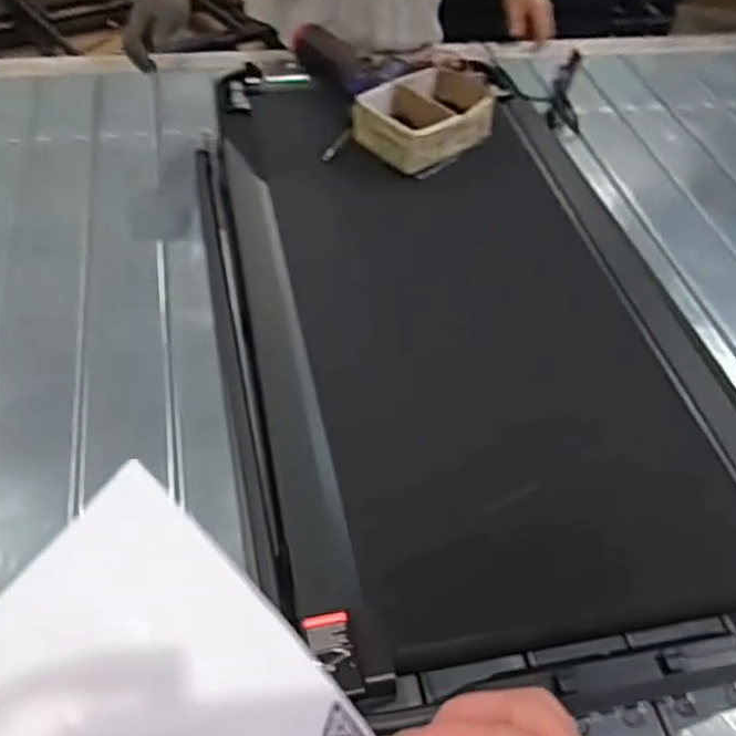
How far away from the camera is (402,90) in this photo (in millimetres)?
1157

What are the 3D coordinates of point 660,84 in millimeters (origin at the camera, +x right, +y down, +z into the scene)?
(574, -540, 1572)

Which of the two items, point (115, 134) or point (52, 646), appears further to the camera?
point (115, 134)

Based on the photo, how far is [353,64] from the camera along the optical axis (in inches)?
50.14

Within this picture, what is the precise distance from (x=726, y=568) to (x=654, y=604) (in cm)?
7.5

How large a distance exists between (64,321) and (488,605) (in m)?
0.639

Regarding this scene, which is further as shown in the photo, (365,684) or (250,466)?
(250,466)

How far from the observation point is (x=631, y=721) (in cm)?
62.0

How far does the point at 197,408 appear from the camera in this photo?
876mm

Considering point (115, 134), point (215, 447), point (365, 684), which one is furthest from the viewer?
point (115, 134)

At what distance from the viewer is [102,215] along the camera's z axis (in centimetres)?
118.0

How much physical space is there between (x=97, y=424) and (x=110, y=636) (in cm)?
70.8

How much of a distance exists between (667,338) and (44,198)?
917 millimetres

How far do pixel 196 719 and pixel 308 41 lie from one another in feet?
4.104

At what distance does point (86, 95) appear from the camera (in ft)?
4.710

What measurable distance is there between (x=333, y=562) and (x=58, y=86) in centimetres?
116.7

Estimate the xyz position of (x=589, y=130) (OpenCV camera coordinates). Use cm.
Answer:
(40.2, -41.8, 144.5)

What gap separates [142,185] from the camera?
125.0 cm

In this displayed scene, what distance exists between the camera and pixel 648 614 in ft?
2.310

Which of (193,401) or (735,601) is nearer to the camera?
(735,601)

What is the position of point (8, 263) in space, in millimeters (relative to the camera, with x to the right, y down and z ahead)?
(-487, -132, 1065)

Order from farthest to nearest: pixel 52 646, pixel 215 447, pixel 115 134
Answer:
pixel 115 134
pixel 215 447
pixel 52 646

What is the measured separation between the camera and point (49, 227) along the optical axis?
1140 mm
